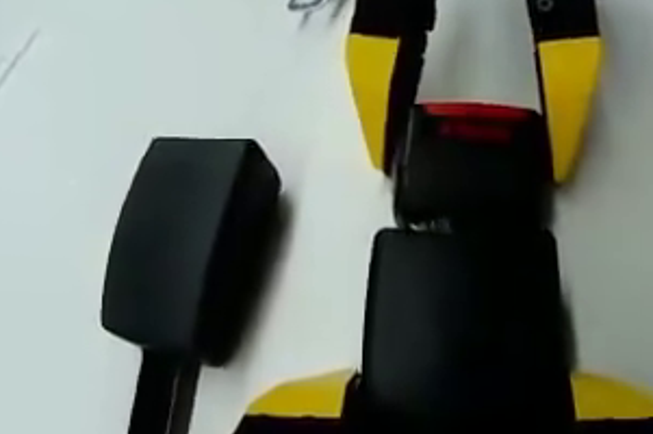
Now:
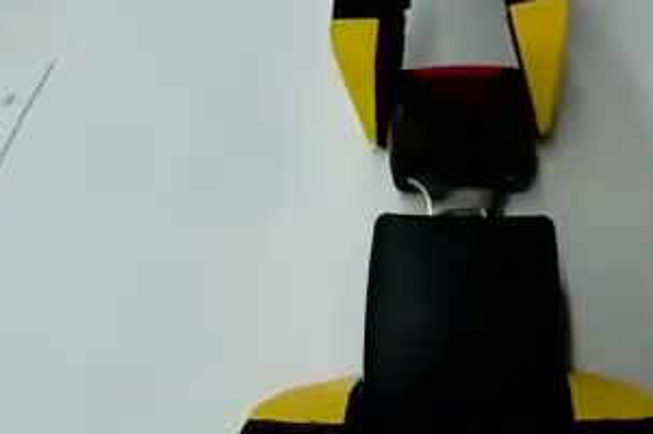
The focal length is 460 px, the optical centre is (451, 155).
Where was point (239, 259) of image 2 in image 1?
[107, 163]
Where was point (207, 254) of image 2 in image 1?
[90, 160]
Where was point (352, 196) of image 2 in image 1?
[190, 121]
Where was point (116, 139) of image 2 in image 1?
[62, 83]
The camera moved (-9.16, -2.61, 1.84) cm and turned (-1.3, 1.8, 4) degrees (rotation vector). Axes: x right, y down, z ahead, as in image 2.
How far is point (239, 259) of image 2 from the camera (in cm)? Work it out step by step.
In image 1: (107, 163)
Lens distortion: too large to triangulate
Depth ~ 15.1 cm
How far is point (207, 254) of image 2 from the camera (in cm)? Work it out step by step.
In image 1: (90, 160)
Lens distortion: too large to triangulate
Depth ~ 15.2 cm
